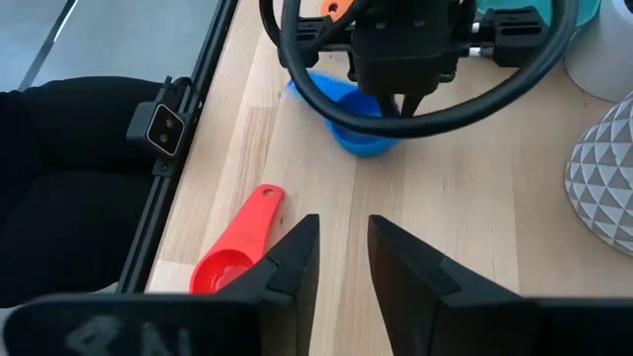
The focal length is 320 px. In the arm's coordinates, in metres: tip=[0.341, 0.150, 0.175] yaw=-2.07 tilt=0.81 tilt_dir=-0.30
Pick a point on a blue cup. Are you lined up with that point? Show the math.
Blue cup: pixel (364, 145)
Where the gripper would land if it went straight down: (369, 283)
Offset right in the picture ≈ 0.003 m
Offset up in the picture ≈ 0.117 m
Picture right, in the arm's axes = (cos(yaw), sin(yaw)) = (cos(-2.07), sin(-2.07)) = (-0.479, -0.878)
Picture up, in the arm's axes = (-sin(yaw), cos(yaw)) = (0.878, -0.479)
Move = offset right * picture right + offset up * picture up = 0.003 * (-0.479, -0.878) + 0.117 * (0.878, -0.479) = (0.101, -0.059) m
New position = tip + move = (0.341, 0.150) + (0.101, -0.059) = (0.442, 0.091) m
Length of the move = sqrt(0.101^2 + (-0.059)^2) = 0.117 m
Lined up (within 0.02 m)? 0.117 >= 0.02, so no
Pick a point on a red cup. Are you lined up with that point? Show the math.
Red cup: pixel (234, 247)
Where the gripper would land if it went straight down: (369, 283)
Offset right in the picture ≈ -0.111 m
Offset up in the picture ≈ 0.030 m
Picture right, in the arm's axes = (cos(yaw), sin(yaw)) = (cos(-2.07), sin(-2.07)) = (-0.479, -0.878)
Picture up, in the arm's axes = (-sin(yaw), cos(yaw)) = (0.878, -0.479)
Move = offset right * picture right + offset up * picture up = -0.111 * (-0.479, -0.878) + 0.030 * (0.878, -0.479) = (0.080, 0.083) m
New position = tip + move = (0.341, 0.150) + (0.080, 0.083) = (0.421, 0.233) m
Length of the move = sqrt(0.080^2 + 0.083^2) = 0.115 m
Lined up (within 0.02 m)? 0.115 >= 0.02, so no
